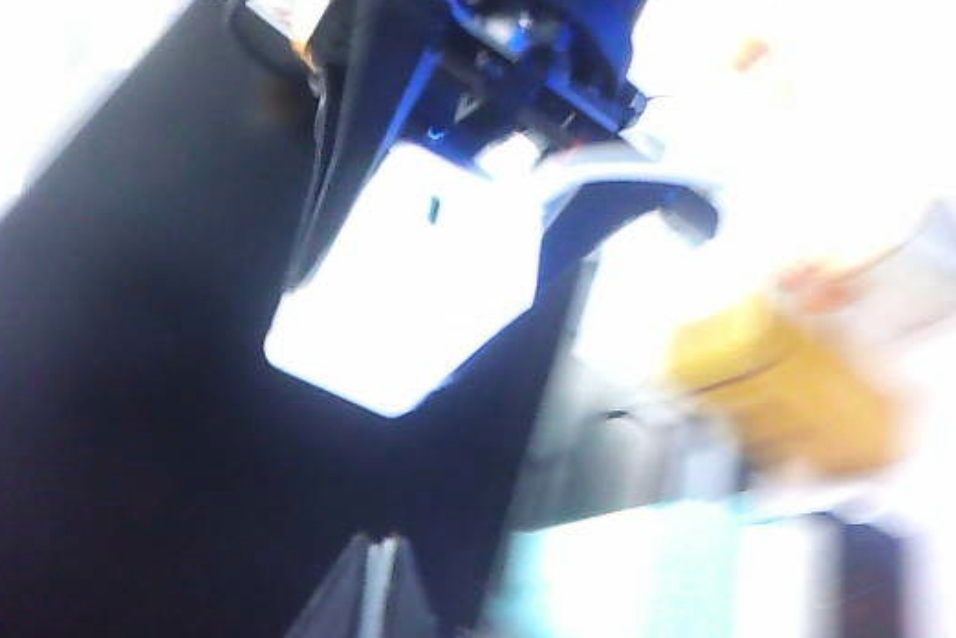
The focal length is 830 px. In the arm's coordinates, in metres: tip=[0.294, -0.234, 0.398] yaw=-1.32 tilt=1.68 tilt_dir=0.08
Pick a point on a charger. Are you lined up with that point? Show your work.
Charger: at (400, 296)
Spot straight below the gripper: below the image
Error right in the image ≈ -0.015 m
Error up in the image ≈ 0.109 m
Image right, in the arm's axes = (cos(yaw), sin(yaw)) = (cos(-1.32), sin(-1.32)) = (0.248, -0.969)
Image up, in the arm's axes = (-sin(yaw), cos(yaw)) = (0.969, 0.248)
Move = error right × image right + error up × image up = -0.015 × (0.248, -0.969) + 0.109 × (0.969, 0.248) = (0.102, 0.042) m
New position = tip + move = (0.294, -0.234) + (0.102, 0.042) = (0.396, -0.192) m
Distance to move = √(0.102² + 0.042²) = 0.110 m
Lined up (within 0.02 m)? 0.110 ≥ 0.02, so no
